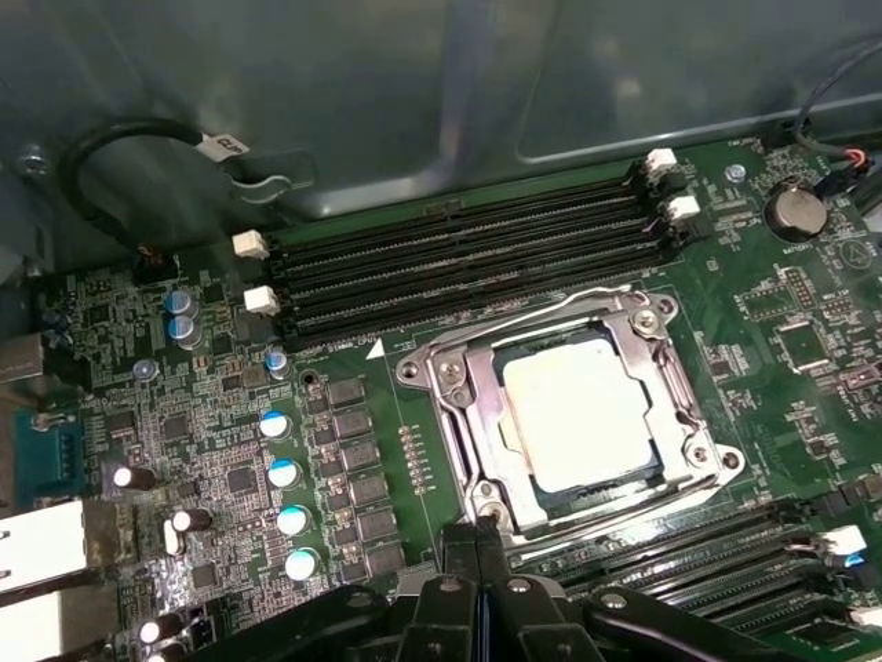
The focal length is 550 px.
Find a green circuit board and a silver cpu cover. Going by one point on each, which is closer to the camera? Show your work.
Green circuit board: at (779, 317), depth ≈ 19.8 cm
Silver cpu cover: at (565, 400), depth ≈ 17.4 cm
Comparison: 17.4 < 19.8
Closer: silver cpu cover
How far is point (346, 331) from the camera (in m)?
0.180
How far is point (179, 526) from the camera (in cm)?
15.0
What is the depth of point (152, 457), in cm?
16.6
